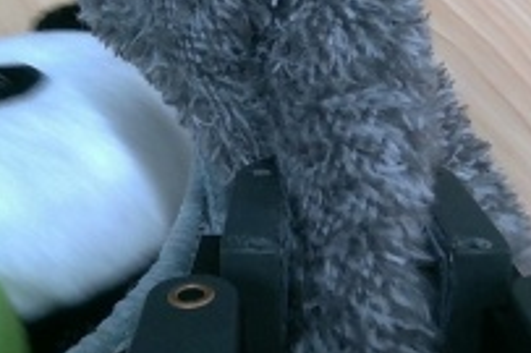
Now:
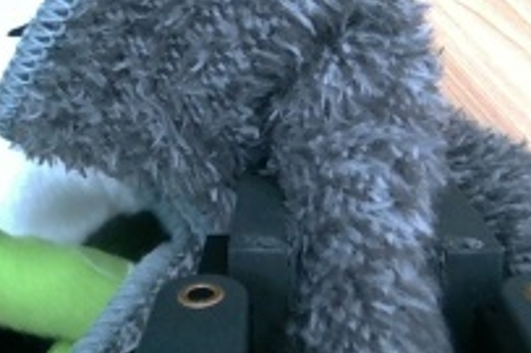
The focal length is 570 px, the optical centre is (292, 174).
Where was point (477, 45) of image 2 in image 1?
hidden
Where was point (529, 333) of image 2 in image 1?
on the gripper
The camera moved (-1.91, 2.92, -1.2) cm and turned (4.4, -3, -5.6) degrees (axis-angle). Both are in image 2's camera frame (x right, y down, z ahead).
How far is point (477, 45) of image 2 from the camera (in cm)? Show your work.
Match in image 1: hidden, so can't triangulate
Estimated depth ≈ 27.8 cm
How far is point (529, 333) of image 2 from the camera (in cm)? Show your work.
Match in image 1: it moves with the camera, so can't triangulate
Estimated depth ≈ 6.5 cm
